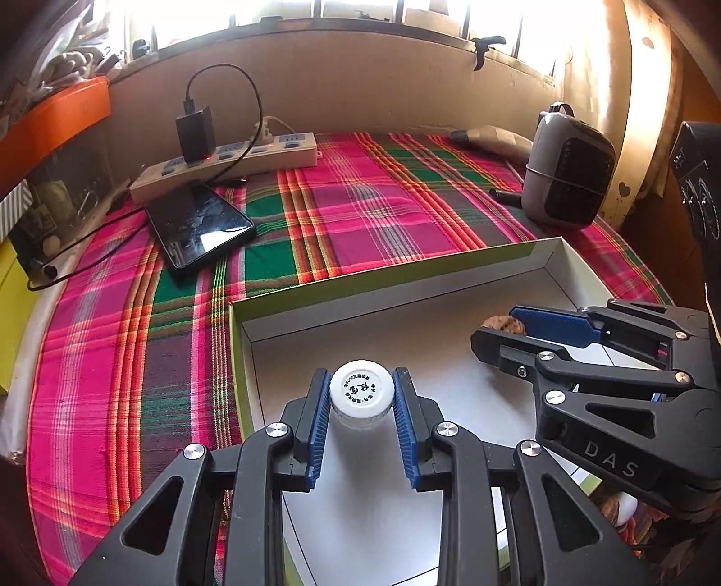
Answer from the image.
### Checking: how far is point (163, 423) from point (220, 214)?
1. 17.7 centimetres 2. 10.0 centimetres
1

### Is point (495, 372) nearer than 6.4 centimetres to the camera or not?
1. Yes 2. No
2

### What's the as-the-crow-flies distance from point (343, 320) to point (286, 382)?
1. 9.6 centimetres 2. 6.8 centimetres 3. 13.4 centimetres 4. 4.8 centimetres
4

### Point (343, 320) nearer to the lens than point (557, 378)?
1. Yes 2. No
2

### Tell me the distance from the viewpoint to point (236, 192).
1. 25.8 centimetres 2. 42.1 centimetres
1

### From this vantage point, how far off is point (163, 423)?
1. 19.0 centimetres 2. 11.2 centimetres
2

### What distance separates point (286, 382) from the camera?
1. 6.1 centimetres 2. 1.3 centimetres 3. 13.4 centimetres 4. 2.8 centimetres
3

